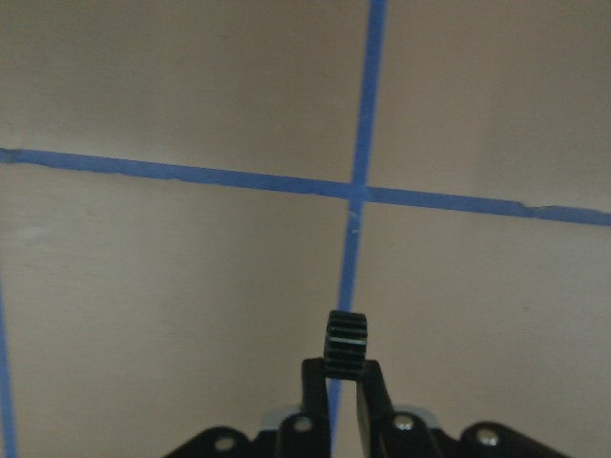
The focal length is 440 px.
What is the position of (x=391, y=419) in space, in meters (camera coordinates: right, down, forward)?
(0.022, 0.049, 0.115)

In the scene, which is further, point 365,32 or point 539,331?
point 539,331

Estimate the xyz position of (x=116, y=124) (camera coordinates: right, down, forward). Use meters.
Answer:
(-0.118, -0.065, 0.274)

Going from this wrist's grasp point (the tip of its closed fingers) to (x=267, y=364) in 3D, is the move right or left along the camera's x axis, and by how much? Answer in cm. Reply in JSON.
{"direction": "left", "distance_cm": 4.0}

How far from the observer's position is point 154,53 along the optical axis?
10.39 inches

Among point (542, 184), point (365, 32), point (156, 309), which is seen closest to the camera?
point (365, 32)

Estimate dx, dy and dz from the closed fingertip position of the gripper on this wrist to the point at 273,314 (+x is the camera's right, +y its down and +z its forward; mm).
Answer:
(-35, 1, 147)

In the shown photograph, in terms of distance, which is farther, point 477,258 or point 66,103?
point 477,258

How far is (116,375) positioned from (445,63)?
0.305m

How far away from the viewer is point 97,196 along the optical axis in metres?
0.286

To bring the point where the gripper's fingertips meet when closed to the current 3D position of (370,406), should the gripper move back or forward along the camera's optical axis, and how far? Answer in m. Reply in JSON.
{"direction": "back", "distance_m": 0.035}

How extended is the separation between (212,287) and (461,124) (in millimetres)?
193

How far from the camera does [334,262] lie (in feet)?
0.977

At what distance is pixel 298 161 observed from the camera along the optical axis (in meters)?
0.280

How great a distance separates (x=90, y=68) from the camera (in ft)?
0.872

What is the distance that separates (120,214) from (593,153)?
0.305 meters

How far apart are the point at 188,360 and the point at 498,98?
0.270 m

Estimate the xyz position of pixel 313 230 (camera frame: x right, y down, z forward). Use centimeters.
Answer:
(0.4, 0.1, 29.2)

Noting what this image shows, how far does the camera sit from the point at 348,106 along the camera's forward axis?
0.272 metres

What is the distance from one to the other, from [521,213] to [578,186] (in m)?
0.039

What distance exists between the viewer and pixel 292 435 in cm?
11.0

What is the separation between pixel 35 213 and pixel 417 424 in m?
0.277

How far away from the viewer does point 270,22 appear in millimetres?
260

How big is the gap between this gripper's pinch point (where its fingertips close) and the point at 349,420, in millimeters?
191

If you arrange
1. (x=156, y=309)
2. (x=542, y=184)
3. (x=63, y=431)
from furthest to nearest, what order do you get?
1. (x=63, y=431)
2. (x=156, y=309)
3. (x=542, y=184)

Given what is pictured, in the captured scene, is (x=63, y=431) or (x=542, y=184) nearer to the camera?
(x=542, y=184)

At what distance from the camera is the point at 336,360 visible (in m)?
0.149
